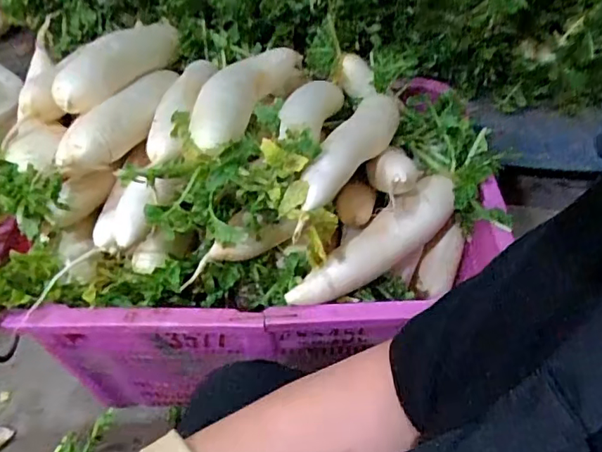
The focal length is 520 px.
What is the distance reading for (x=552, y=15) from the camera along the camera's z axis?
111.6 centimetres

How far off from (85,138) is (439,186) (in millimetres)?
452

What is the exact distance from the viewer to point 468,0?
1.137 meters

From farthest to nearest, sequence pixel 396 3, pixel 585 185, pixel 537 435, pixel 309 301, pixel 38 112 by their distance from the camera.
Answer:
1. pixel 585 185
2. pixel 396 3
3. pixel 38 112
4. pixel 309 301
5. pixel 537 435

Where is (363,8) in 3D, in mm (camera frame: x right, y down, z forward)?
(134, -468, 1114)

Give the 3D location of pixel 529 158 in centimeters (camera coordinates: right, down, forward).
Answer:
(49.3, -14.5, 109.6)

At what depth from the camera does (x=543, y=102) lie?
1.183m

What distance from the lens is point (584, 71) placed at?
1.112m

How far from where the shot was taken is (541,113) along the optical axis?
1167mm

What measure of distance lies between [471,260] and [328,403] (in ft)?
1.527

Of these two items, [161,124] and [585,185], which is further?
[585,185]

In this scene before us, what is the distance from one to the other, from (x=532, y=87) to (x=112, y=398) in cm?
108.7

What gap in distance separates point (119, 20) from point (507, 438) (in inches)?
43.62

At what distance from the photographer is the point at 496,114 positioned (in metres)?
1.190

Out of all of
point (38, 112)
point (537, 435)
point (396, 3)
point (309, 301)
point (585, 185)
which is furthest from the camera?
point (585, 185)

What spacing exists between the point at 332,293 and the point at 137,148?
0.317m

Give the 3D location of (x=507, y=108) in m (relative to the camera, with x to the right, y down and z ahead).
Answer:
(0.489, -0.279, 1.204)

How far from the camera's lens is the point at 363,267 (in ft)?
2.108

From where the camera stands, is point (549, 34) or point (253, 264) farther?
point (549, 34)

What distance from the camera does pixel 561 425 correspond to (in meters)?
0.244

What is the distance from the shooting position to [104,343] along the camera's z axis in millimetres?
675

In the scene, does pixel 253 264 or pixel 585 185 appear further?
pixel 585 185

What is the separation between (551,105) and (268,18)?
2.188 ft
